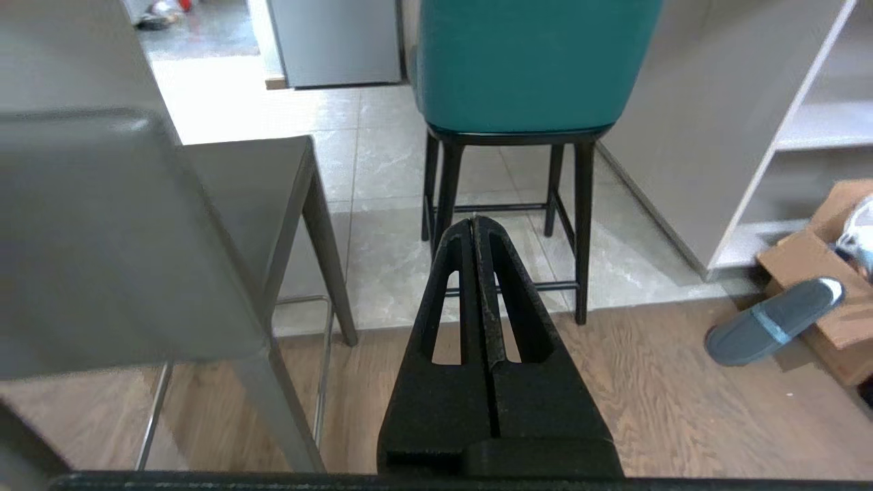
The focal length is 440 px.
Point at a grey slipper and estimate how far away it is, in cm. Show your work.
Position in the image: (765, 326)
Opposite edges: (765, 300), (787, 342)
Size in pixels = √((787 − 765)² + (342 − 300)²) = 47 px
True size ≈ 10.2 cm
Distance from the camera = focal length × true size / size in pixels = 440 × 10.2 / 47 = 95.5 cm
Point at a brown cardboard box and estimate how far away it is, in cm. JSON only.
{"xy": [801, 260], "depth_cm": 102.9}
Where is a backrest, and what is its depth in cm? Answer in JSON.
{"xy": [128, 294], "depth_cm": 36.1}
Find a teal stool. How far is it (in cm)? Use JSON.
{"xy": [526, 63], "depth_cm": 67.3}
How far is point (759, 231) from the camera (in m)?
1.217
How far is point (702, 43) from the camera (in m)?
1.079
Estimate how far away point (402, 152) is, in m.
1.851
